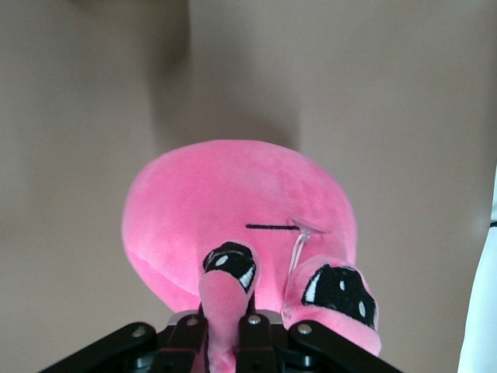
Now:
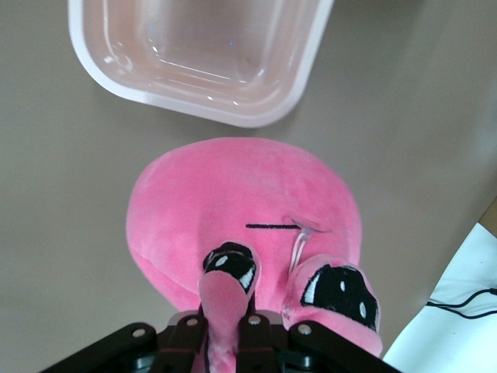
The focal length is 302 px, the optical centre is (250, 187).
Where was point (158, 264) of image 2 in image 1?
moved
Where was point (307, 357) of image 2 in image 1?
on the gripper
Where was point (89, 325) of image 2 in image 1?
hidden
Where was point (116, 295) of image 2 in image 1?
[92, 305]
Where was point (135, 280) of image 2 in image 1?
[108, 279]
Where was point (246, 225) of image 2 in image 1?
moved
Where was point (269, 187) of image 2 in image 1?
moved
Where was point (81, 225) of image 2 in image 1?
[31, 218]
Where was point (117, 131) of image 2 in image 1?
[39, 88]
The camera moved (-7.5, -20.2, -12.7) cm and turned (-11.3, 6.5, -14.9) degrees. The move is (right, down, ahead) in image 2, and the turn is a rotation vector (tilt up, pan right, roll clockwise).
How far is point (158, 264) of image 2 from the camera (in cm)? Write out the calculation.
Same point in image 1: it moved, so can't triangulate
Estimated depth ~ 19.8 cm
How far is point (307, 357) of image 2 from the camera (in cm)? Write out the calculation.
Same point in image 1: it moves with the camera, so can't triangulate
Estimated depth ~ 10.3 cm
